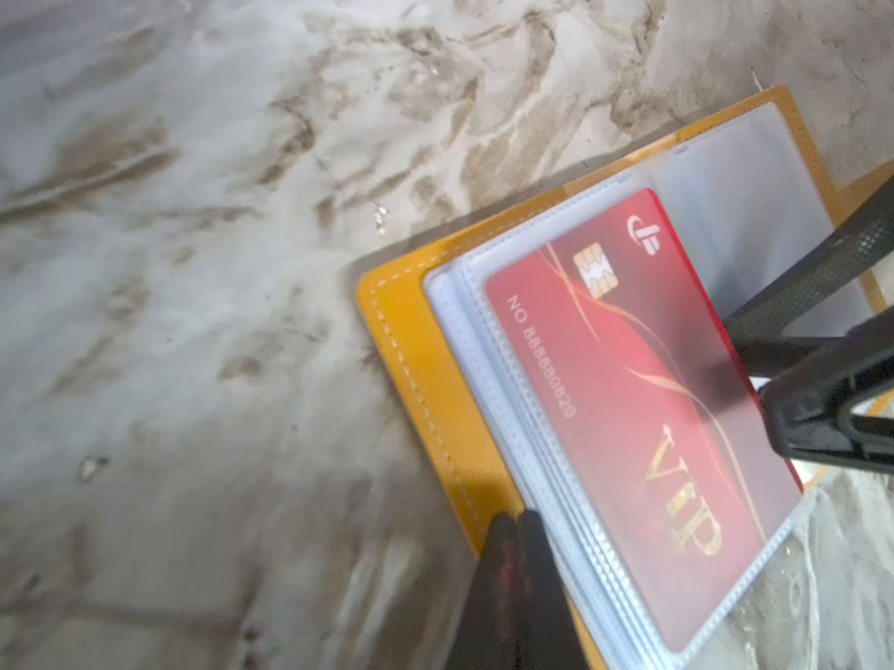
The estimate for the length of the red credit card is 8.3cm.
